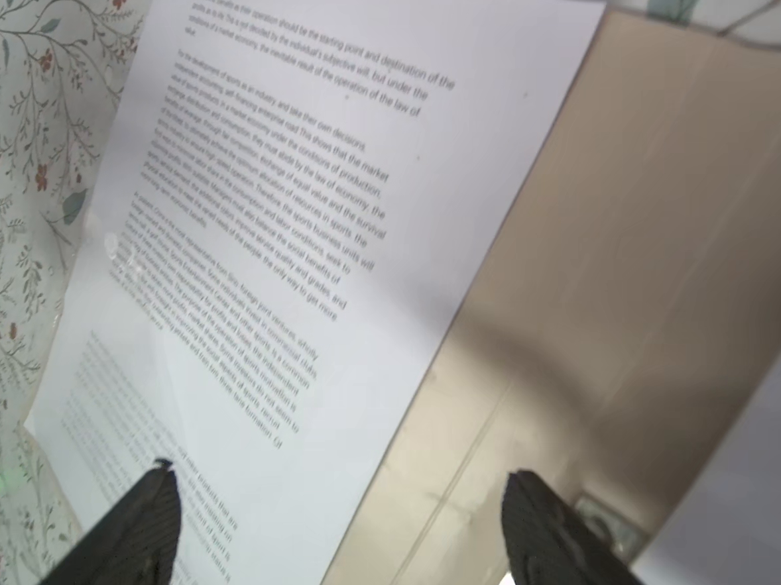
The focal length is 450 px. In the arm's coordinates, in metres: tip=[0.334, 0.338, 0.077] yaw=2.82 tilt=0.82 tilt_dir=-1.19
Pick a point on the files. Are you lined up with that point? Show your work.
Files: pixel (301, 186)
Where the gripper would land if lowered straight down: (435, 434)
Offset right in the image ~ -0.050 m
Offset up in the image ~ 0.081 m
Image right, in the arm's axes = (cos(yaw), sin(yaw)) = (cos(2.82), sin(2.82)) = (-0.949, 0.316)
Image up, in the arm's axes = (-sin(yaw), cos(yaw)) = (-0.316, -0.949)
Move = offset right * image right + offset up * image up = -0.050 * (-0.949, 0.316) + 0.081 * (-0.316, -0.949) = (0.022, -0.093) m
Goal = tip + move = (0.334, 0.338) + (0.022, -0.093) = (0.356, 0.245) m
Distance to move = sqrt(0.022**2 + (-0.093)**2) = 0.096 m
Lined up (within 0.02 m)? 0.096 >= 0.02, so no
